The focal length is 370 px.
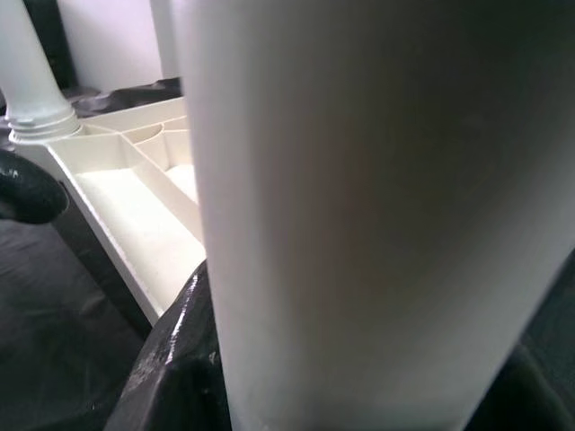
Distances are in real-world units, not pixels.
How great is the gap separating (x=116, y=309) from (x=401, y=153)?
22.2 centimetres

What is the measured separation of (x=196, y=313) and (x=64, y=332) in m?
0.183

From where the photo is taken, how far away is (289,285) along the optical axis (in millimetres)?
56

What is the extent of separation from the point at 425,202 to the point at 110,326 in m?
0.213

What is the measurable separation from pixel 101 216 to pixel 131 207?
2.3 cm

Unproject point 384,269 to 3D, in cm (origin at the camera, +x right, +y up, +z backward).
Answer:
(1.4, -0.8, -5.2)

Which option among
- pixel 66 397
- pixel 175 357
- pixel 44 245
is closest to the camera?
pixel 175 357

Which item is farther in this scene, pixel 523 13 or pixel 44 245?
pixel 44 245

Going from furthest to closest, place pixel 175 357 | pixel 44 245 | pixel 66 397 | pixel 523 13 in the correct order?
pixel 44 245, pixel 66 397, pixel 175 357, pixel 523 13

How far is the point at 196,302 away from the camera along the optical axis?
0.219 feet

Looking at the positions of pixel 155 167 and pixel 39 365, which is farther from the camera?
pixel 155 167

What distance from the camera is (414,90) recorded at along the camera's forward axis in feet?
0.136

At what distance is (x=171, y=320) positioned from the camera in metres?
0.066

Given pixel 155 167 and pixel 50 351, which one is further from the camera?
pixel 155 167

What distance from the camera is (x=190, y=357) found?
0.060 metres

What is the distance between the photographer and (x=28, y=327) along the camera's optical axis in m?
0.206

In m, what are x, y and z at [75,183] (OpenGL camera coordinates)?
(-0.167, 0.022, -0.287)

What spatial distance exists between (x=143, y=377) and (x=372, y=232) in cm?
4.3

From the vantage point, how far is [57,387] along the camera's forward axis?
177 mm

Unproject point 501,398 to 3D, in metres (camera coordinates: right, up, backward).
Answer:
(0.037, -0.032, -0.062)

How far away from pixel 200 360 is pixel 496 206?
0.165 feet

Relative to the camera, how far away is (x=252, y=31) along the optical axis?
43 millimetres

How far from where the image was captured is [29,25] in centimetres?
31.2
